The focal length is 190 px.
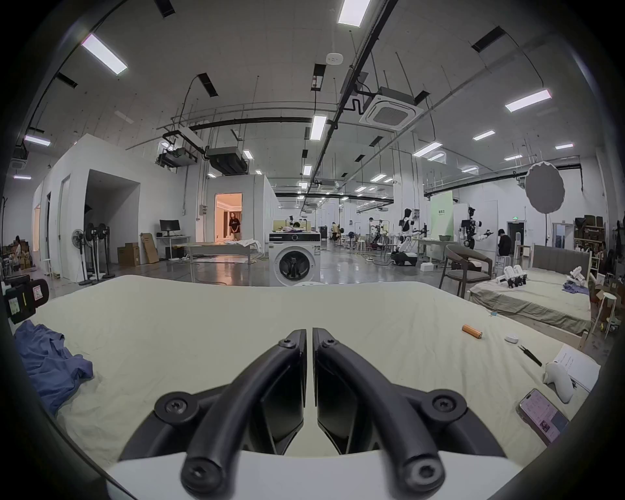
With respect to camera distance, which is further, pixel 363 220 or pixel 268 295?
pixel 363 220

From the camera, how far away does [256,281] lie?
3173 mm

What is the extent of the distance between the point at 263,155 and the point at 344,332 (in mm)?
9984

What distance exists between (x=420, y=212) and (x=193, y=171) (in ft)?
29.375

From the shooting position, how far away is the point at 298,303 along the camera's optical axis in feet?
2.391

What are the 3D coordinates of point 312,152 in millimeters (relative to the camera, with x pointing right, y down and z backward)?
(2, -5002, -8612)

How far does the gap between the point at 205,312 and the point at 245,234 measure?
6.613 meters

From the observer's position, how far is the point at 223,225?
23.420 feet

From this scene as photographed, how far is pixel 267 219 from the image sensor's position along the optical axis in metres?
7.391

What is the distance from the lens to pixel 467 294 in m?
1.228

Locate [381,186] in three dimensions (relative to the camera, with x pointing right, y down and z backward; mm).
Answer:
(3503, -3268, -8614)

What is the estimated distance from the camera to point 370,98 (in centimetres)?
262.6

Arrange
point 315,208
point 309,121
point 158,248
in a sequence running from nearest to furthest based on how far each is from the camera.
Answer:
point 309,121
point 158,248
point 315,208

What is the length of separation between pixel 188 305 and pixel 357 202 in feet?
28.060

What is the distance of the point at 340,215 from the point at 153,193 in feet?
24.333

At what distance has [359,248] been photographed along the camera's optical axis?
8.000m

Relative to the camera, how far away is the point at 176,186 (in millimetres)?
5329

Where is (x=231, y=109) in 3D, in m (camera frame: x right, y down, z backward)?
(-2.793, -4.860, -4.765)

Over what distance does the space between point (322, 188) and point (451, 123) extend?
6524mm

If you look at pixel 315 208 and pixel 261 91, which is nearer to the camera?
pixel 261 91

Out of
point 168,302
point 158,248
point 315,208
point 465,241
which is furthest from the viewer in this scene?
point 315,208

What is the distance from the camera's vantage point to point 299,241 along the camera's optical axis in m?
2.066

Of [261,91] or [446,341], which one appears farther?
[261,91]
